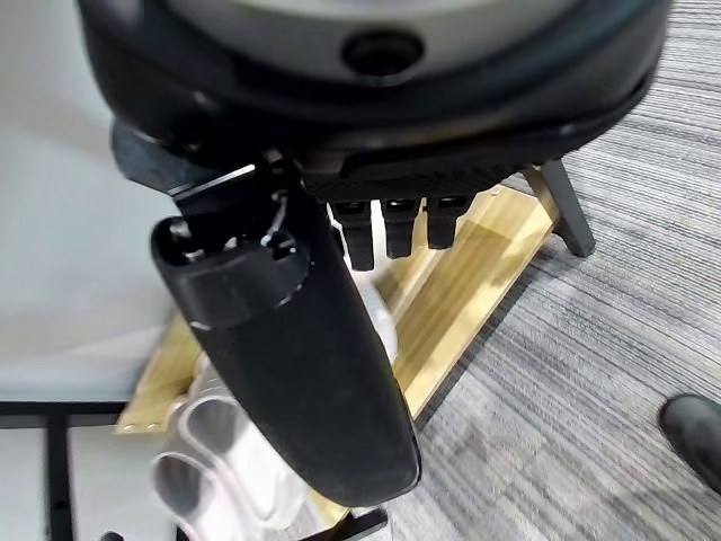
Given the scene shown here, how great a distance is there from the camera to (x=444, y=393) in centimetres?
55.5

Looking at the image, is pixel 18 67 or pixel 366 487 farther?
pixel 18 67

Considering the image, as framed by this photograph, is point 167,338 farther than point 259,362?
Yes

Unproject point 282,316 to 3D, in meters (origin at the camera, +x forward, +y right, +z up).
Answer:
(0.067, -0.015, -0.007)

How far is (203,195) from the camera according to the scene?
0.205 ft

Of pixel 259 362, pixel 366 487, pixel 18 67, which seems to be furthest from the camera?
pixel 18 67

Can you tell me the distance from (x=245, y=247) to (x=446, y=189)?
0.133 ft

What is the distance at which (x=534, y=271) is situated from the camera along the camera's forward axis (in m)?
0.522

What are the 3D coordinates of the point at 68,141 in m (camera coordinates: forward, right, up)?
(0.282, -0.241, 0.116)

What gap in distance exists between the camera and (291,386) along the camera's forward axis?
77 millimetres

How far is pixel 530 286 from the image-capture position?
52.0 cm

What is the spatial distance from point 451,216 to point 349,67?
0.085 meters

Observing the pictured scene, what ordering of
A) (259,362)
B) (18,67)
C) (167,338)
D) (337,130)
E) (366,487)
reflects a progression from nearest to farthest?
1. (337,130)
2. (259,362)
3. (366,487)
4. (18,67)
5. (167,338)

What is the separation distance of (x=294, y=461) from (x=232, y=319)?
5.1 centimetres

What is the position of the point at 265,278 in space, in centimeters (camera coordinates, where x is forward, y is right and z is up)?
(6.1, -1.7, 0.0)

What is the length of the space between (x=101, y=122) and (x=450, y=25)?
1.146 ft

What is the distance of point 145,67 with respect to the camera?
44 mm

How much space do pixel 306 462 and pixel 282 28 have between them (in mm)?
94

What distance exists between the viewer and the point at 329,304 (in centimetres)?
7.2

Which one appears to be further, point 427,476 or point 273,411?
point 427,476

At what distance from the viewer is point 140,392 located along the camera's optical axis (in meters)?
0.446

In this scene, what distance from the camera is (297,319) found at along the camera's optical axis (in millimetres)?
69
